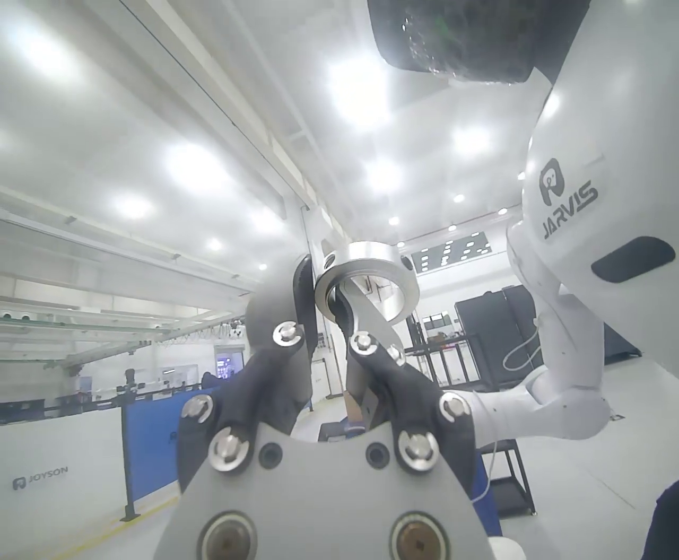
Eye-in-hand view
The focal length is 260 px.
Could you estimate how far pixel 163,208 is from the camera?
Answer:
380.8 cm
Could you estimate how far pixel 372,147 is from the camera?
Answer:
403.4 cm
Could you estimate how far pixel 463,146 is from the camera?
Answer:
419.6 cm
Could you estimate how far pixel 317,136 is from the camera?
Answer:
378.2 cm
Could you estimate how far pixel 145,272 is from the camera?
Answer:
456.9 cm
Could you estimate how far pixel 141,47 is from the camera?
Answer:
228.9 cm
